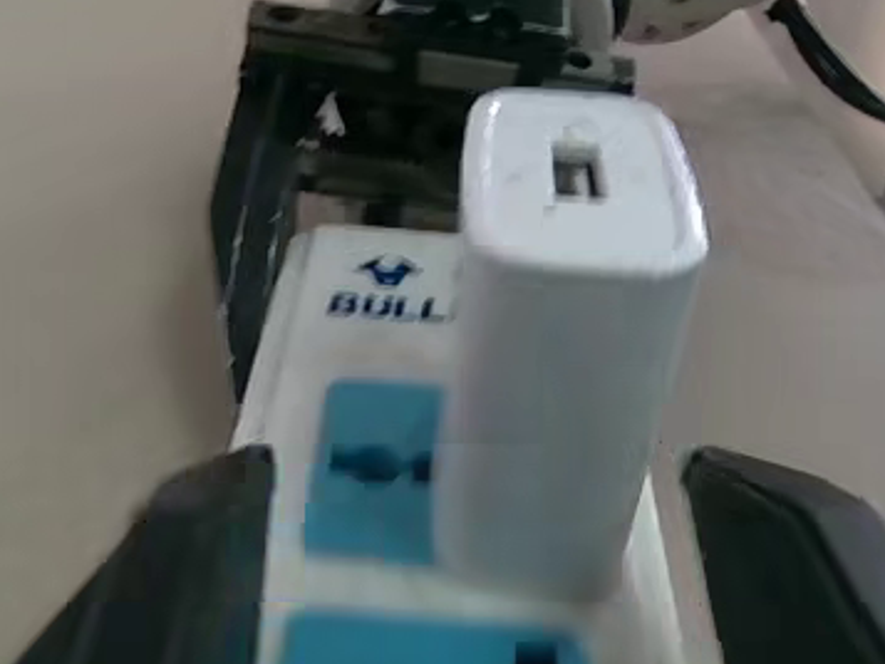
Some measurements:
- Grasp planning: width of the white charger?
- 0.022 m
- From the image, estimate how long the white charger really is.
- 0.059 m
